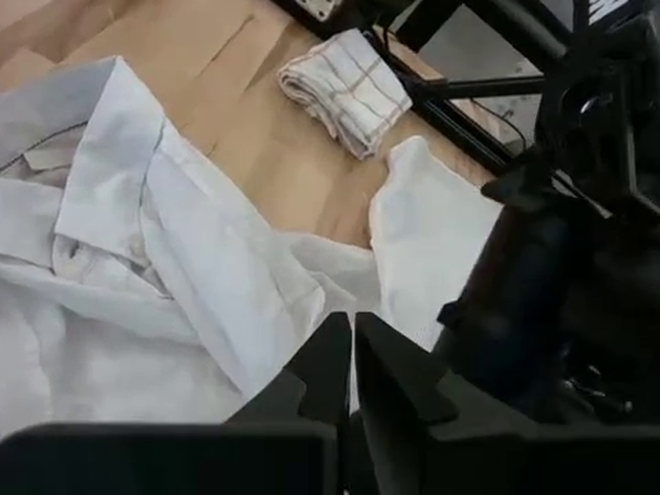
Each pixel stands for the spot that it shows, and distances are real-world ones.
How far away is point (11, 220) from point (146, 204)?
3.24 inches

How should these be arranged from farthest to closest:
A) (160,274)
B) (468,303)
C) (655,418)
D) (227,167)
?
(227,167) → (160,274) → (468,303) → (655,418)

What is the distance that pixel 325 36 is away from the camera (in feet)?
2.088

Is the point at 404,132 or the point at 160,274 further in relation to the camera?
the point at 404,132

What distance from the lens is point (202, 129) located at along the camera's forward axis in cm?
42.7

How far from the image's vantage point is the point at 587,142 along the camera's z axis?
0.181 m

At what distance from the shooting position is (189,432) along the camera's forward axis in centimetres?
3.4

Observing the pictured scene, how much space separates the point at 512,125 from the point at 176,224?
0.684m

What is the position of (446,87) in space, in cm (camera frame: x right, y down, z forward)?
(17.2, -23.8, 66.9)

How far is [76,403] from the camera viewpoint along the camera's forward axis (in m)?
0.249

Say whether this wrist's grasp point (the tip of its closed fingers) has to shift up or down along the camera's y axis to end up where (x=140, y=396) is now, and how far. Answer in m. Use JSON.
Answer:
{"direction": "down", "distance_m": 0.075}

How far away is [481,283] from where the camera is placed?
0.705 ft

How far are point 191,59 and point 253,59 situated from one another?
0.087m

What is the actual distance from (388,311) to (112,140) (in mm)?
272

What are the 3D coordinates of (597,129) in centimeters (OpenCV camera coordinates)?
(10.6, -4.6, 18.0)

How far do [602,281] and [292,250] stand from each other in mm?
251

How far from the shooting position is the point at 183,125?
0.416m

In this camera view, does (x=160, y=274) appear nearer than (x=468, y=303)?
No

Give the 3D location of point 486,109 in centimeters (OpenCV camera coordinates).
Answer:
(27.5, -24.4, 79.9)

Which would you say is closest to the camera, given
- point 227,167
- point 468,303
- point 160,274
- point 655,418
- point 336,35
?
point 655,418

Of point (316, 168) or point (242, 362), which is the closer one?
point (242, 362)

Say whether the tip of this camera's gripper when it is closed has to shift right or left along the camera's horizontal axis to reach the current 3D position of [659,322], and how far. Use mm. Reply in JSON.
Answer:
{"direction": "right", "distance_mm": 99}

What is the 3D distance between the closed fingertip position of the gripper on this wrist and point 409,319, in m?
0.342

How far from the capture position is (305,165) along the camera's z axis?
1.607 ft

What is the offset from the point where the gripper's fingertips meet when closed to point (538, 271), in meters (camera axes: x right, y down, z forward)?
(0.084, -0.010, 0.085)

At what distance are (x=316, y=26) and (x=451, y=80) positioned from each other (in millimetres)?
213

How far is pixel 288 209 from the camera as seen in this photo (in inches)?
17.42
